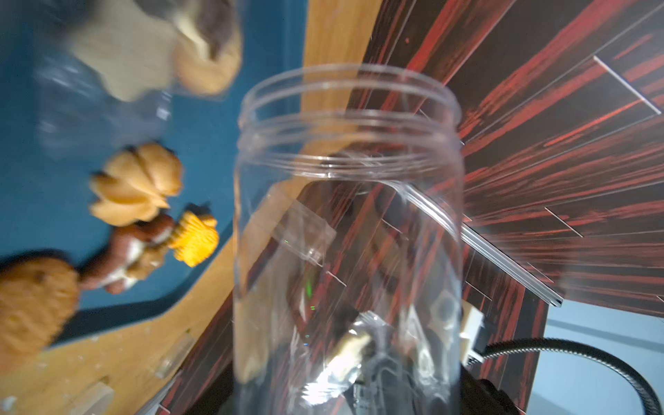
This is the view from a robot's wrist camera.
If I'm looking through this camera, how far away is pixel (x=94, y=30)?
2.8 inches.

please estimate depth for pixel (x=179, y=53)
3.8 inches.

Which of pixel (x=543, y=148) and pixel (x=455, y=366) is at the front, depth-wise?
Pixel (x=455, y=366).

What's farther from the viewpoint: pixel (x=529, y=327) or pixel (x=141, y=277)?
Pixel (x=529, y=327).

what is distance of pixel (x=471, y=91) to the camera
15.1 inches.

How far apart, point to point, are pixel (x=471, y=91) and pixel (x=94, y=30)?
17.6 inches.

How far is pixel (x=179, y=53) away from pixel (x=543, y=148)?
19.9 inches.

